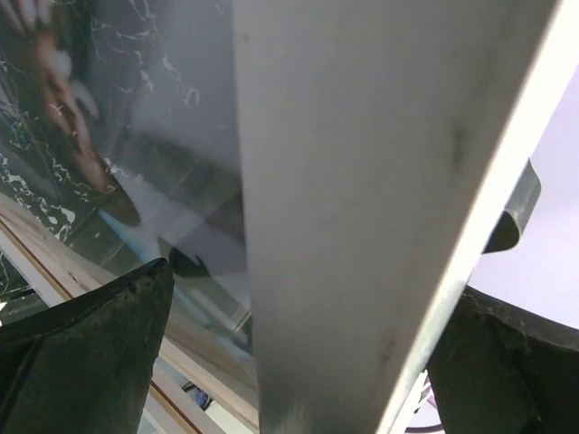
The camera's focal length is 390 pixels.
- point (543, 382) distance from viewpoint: 2.7 inches.
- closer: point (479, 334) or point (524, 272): Point (479, 334).
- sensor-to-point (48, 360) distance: 3.0 inches.
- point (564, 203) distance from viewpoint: 21.8 inches.
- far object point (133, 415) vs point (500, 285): Point (500, 285).
